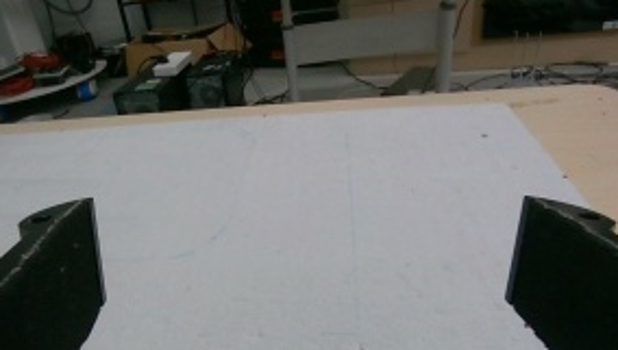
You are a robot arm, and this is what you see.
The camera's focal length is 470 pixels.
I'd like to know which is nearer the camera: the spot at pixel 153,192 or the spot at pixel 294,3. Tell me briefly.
The spot at pixel 153,192, it seems.
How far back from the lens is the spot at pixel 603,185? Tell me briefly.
The camera is 32.6 cm from the spot at pixel 603,185.
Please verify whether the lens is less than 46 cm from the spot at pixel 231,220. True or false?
true
